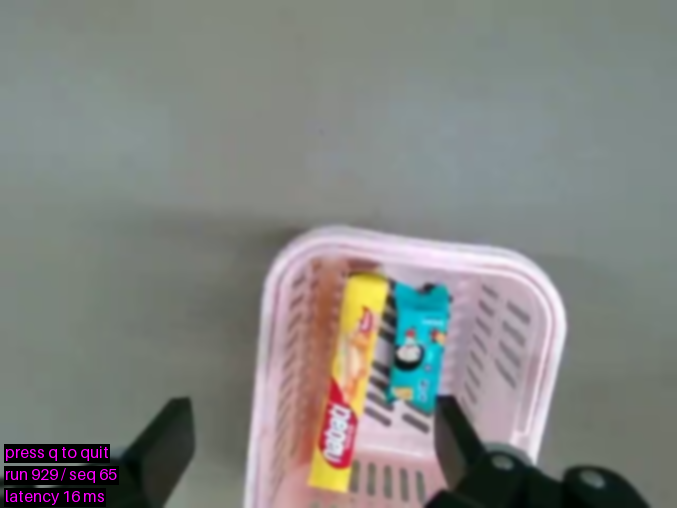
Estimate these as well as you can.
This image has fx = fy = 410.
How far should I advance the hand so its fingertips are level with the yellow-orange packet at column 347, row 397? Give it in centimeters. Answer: 17.6 centimetres or so.
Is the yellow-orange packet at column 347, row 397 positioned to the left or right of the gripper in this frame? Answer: For the yellow-orange packet at column 347, row 397, it's right.
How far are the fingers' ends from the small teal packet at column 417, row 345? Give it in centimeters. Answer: Around 25.0 centimetres, I'd say.
